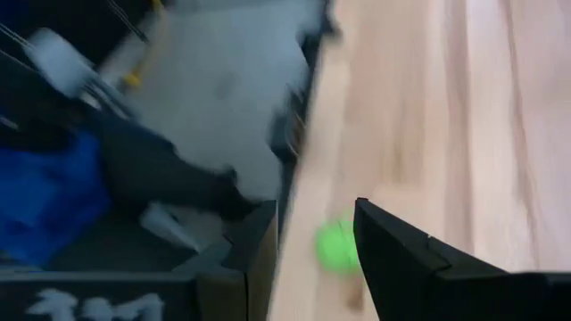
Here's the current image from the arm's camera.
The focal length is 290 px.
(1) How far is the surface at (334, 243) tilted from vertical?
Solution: roughly 86°
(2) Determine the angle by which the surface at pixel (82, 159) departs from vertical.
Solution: roughly 13°
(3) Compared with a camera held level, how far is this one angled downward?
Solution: roughly 59°
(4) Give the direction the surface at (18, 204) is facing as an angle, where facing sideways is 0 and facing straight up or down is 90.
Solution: roughly 8°
